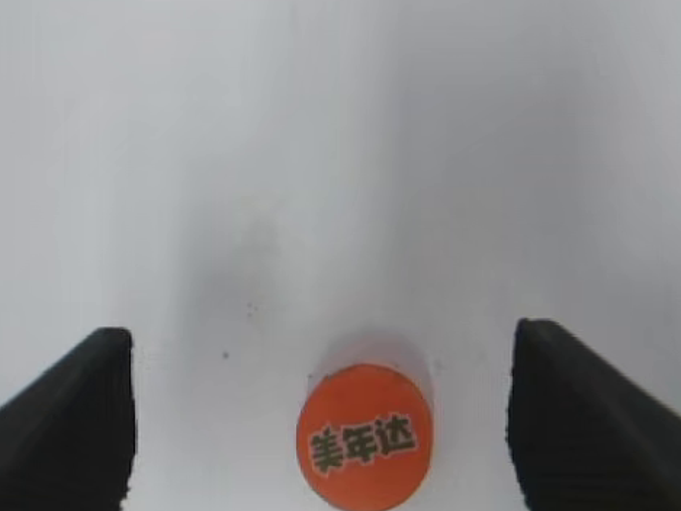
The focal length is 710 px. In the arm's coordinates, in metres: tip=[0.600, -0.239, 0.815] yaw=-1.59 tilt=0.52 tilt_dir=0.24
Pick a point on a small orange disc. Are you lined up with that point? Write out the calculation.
Small orange disc: at (365, 420)
Spot straight below the gripper: (345, 357)
Error right in the image ≈ 0.004 m
Error up in the image ≈ -0.012 m
Image right, in the arm's axes = (cos(yaw), sin(yaw)) = (cos(-1.59), sin(-1.59)) = (-0.019, -1.000)
Image up, in the arm's axes = (-sin(yaw), cos(yaw)) = (1.000, -0.019)
Move = error right × image right + error up × image up = 0.004 × (-0.019, -1.000) + (-0.012) × (1.000, -0.019) = (-0.012, -0.004) m
Goal = tip + move = (0.600, -0.239) + (-0.012, -0.004) = (0.588, -0.243) m
Length of the move = √((-0.012)² + (-0.004)²) = 0.013 m
Lined up (within 0.02 m)? 0.013 < 0.02, so yes
